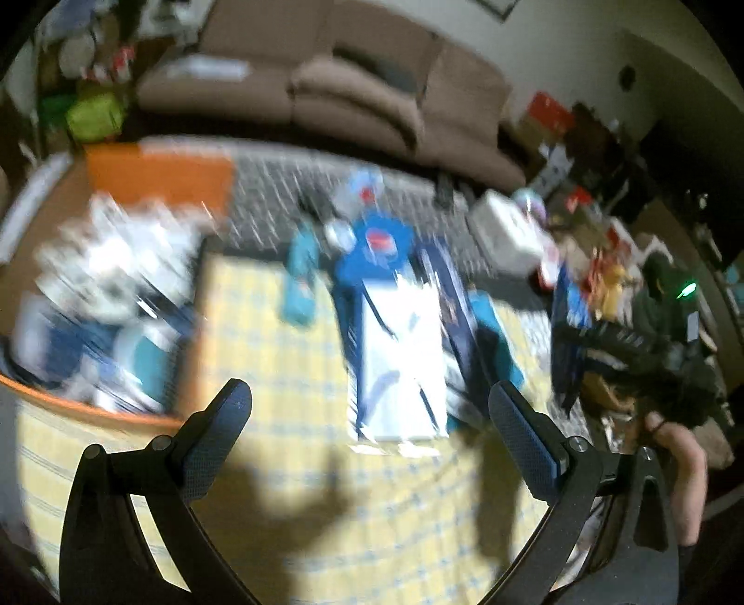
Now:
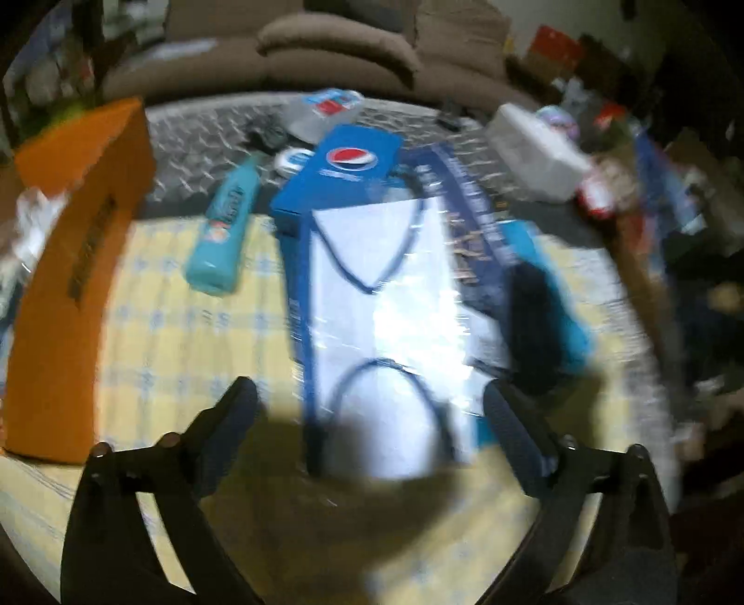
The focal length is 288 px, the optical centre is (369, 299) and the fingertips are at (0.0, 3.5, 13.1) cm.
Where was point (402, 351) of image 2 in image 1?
[410, 372]
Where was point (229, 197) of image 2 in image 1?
[303, 260]
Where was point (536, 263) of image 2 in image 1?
[493, 327]
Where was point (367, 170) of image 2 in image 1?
[392, 256]
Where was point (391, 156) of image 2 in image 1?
[406, 245]
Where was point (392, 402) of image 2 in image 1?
[405, 403]
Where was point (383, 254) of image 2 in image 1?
[403, 316]
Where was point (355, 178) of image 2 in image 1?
[385, 261]
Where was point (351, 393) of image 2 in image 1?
[383, 396]
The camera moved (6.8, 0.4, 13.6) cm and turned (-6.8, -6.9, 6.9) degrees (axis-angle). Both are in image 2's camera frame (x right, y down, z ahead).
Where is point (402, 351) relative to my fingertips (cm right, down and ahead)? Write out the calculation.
In image 1: (410, 372)
Lens distortion: small
Without the rotation = (410, 372) rotated by (6.8, 6.9, -6.9) degrees = (451, 330)
Disparity in x = 451 - 402 = 49 px
Pixels from centre = 451 - 369 = 82 px
Depth = (focal length * move right - pixels from centre * move ahead) / disparity = (288 * 6.8 - 82 * 13.6) / 49 = (1958.4 - 1115.2) / 49 = 843.2 / 49 = 17.2 cm
Right of the camera = (x - centre x) * depth / focal length = (402 - 369) * 17.2 / 288 = 2.0 cm
Down from the camera = (y - centre y) * depth / focal length = (351 - 299) * 17.2 / 288 = 3.1 cm
From the fingertips = (right, down, depth) - fingertips = (2.0, 3.1, 17.2) - (0.0, 3.5, 13.1) = (2.0, -0.4, 4.1) cm
Is that point where the fingertips would close? no
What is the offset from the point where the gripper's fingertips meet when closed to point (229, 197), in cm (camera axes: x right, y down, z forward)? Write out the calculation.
In image 1: (303, 260)
Lens distortion: too large to triangulate
Depth ~ 20.1 cm
Right of the camera ~ -11.3 cm
Down from the camera ~ -8.2 cm
From the fingertips = (right, down, depth) - fingertips = (-11.3, -8.2, 20.1) - (0.0, 3.5, 13.1) = (-11.3, -11.7, 7.0) cm
Is that point where the fingertips would close? no
